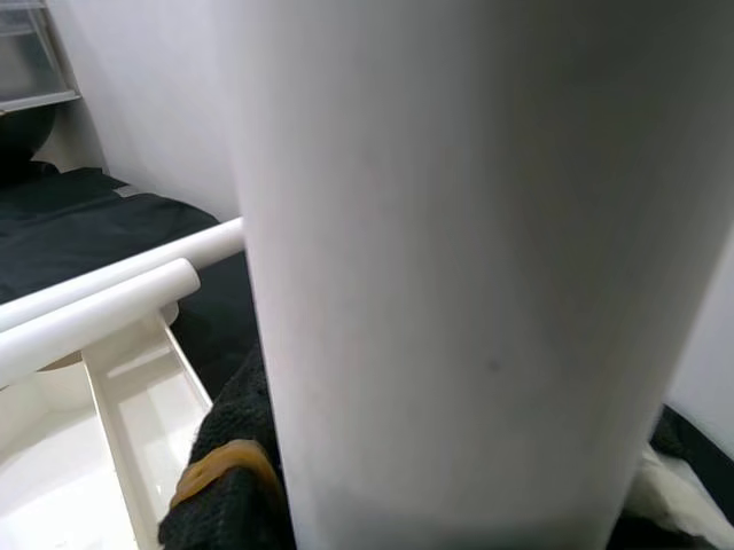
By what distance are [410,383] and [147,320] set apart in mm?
265

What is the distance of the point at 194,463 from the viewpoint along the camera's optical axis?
6.4 centimetres

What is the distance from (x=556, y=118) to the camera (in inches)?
1.48

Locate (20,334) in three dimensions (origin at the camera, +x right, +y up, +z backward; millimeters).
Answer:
(-171, -30, -228)

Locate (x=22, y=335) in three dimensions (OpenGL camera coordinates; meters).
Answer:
(-0.170, -0.030, -0.228)

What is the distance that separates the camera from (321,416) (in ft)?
0.189

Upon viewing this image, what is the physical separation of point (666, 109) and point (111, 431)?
0.253m

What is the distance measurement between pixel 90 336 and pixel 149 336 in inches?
1.44

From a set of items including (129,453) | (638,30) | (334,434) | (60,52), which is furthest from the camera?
(60,52)

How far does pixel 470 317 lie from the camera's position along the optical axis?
45 mm

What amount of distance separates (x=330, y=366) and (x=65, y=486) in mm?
233

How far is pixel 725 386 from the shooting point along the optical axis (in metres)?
0.276

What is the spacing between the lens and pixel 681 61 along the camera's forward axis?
0.037m

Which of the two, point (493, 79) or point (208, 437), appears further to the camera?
point (208, 437)

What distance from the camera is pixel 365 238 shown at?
0.148 feet

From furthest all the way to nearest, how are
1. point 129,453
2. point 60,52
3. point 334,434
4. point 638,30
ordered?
point 60,52 > point 129,453 > point 334,434 > point 638,30

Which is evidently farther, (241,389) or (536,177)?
(241,389)

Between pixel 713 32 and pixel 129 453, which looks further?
pixel 129 453

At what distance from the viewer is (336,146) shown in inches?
1.69

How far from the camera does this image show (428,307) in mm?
46

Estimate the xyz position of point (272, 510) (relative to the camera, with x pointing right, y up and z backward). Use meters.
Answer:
(-0.013, -0.033, -0.065)

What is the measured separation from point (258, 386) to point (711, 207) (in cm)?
6.2

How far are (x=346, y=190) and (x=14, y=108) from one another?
929mm
